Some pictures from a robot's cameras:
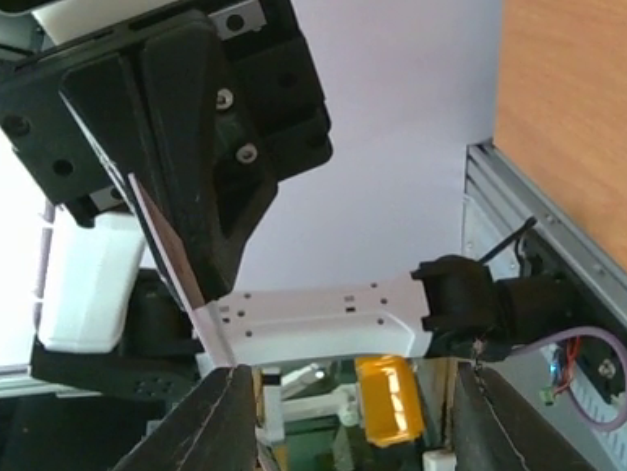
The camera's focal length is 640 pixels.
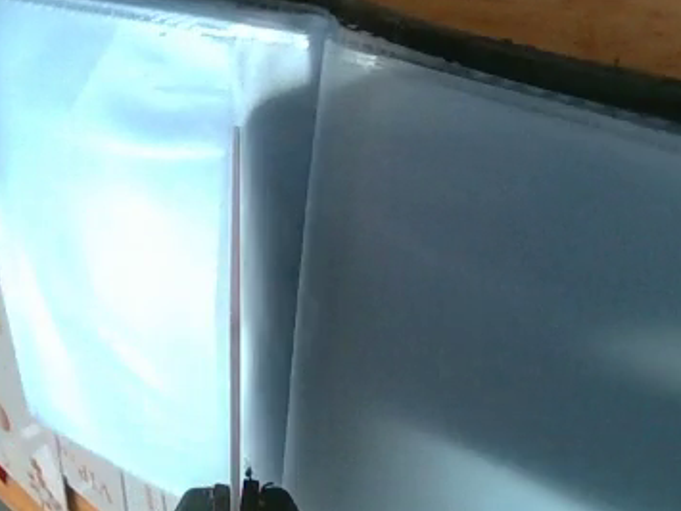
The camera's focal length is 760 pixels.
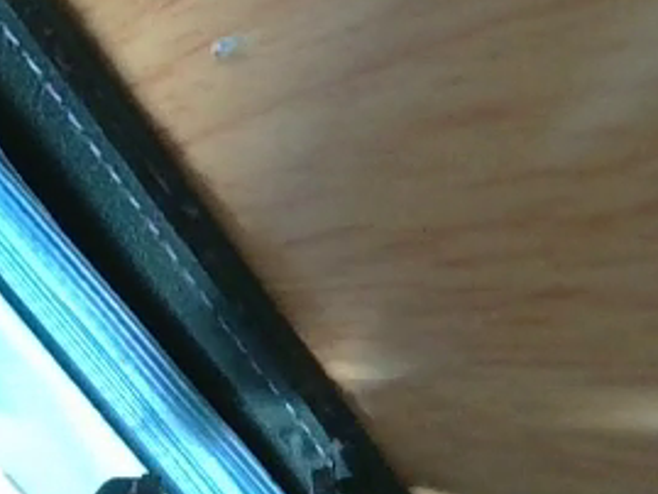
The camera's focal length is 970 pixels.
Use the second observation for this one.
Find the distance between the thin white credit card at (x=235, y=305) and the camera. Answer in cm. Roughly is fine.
11 cm

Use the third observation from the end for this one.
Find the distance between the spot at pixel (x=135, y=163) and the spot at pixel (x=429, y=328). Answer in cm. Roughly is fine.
42 cm

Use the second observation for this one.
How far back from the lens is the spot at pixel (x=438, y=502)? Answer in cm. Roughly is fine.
11 cm

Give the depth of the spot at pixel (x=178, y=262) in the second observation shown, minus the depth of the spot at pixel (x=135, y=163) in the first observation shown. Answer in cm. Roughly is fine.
-5 cm

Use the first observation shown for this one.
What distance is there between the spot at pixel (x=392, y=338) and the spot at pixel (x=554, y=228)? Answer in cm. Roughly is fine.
20 cm

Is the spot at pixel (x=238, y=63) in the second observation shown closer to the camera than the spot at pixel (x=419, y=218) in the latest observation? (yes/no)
no

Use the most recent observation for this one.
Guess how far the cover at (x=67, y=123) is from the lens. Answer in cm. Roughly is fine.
8 cm

